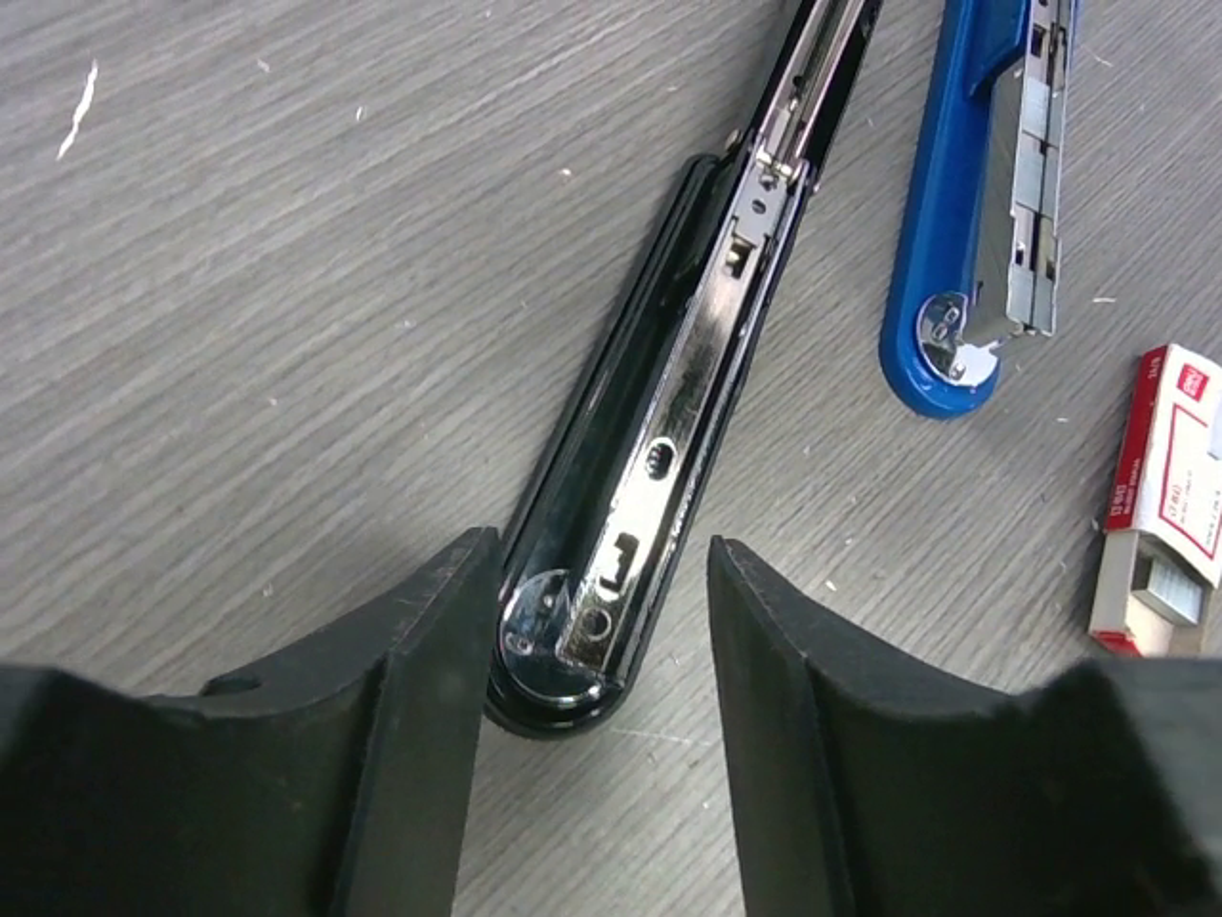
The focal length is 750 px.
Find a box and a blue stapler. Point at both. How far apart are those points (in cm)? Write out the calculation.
Box: at (1159, 568), depth ≈ 22.1 cm
Blue stapler: at (974, 285), depth ≈ 20.2 cm
Offset in the image plane ≈ 10.3 cm
Depth offset = 22.1 - 20.2 = 1.9 cm
Straight-line distance = √(offset in the image plane² + depth offset²) = √(10.3² + 1.9²) = 10.5 cm
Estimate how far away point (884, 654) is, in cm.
8.6
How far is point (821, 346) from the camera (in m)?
0.213
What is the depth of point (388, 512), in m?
0.172
